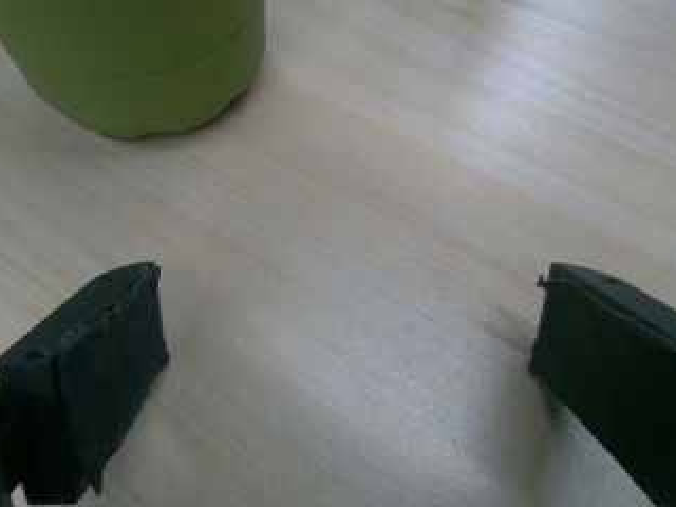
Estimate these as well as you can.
depth from camera for the spot at column 13, row 438
From where the picture was taken, the spot at column 13, row 438 is about 2.1 inches away.

I'd like the distance from the camera to the spot at column 47, row 222.
From where the picture was taken, the spot at column 47, row 222 is about 4.5 inches away.

How far off is the spot at column 364, row 218 from whoever took this picture?
The camera is separated from the spot at column 364, row 218 by 4.8 inches.

